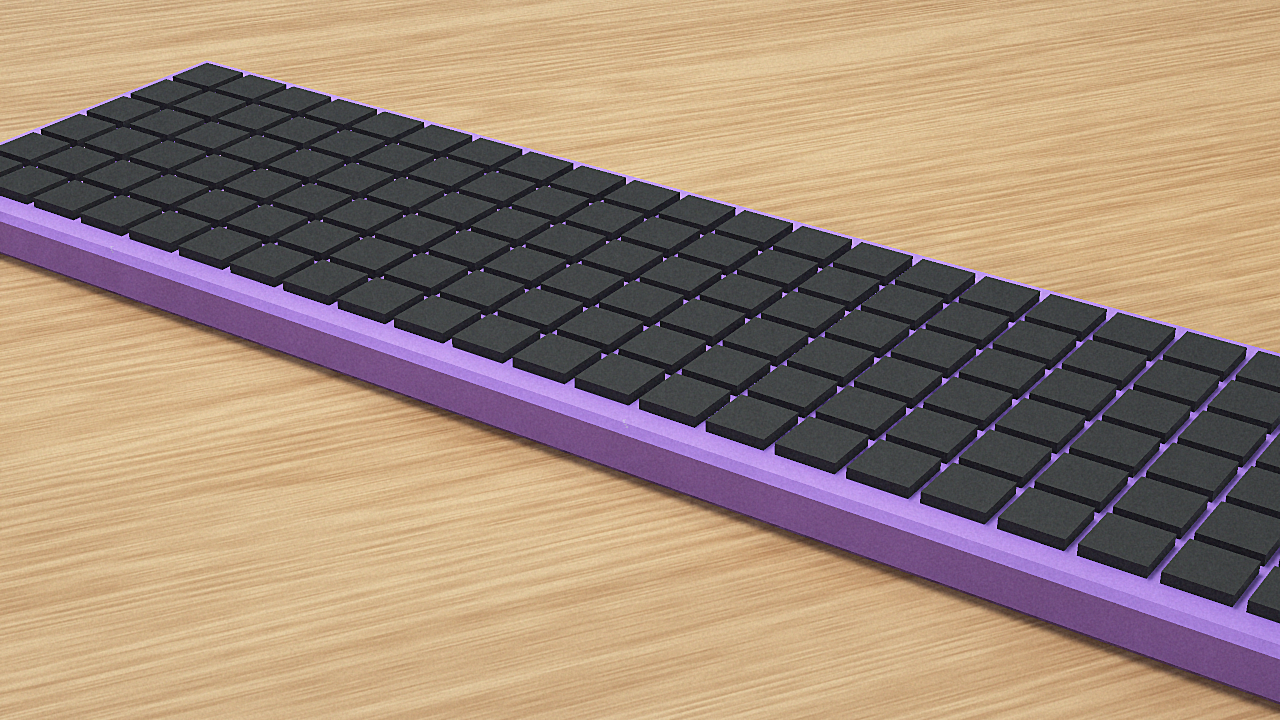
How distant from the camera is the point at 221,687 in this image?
45.8 cm

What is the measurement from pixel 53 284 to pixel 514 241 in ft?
0.430

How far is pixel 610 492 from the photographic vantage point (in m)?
0.529

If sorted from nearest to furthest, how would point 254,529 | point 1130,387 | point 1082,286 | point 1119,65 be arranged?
point 254,529 < point 1130,387 < point 1082,286 < point 1119,65

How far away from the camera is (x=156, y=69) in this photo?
78.0 cm

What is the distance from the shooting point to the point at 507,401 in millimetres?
547

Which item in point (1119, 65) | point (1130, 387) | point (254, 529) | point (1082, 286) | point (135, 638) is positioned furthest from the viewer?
point (1119, 65)

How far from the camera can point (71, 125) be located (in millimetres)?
687

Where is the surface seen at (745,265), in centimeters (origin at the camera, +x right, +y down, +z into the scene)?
(2.9, -2.6, 60.3)

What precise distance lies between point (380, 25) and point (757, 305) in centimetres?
29.6

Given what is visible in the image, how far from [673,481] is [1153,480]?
0.111 metres

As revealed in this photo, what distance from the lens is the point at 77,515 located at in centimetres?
51.7

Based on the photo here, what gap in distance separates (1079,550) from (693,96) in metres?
0.322

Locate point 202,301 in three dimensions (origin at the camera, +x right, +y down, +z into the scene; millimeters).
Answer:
(-118, -16, 598)

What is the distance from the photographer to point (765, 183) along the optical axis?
69.7 cm

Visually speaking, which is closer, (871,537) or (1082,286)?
(871,537)

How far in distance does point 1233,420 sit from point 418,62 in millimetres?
362

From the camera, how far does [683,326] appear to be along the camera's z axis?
1.869 feet

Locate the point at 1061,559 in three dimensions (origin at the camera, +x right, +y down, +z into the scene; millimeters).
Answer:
(91, 43, 480)

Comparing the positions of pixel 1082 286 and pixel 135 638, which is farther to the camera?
pixel 1082 286

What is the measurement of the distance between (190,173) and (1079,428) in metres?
0.277

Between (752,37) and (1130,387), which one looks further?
(752,37)

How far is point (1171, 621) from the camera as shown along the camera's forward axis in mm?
463
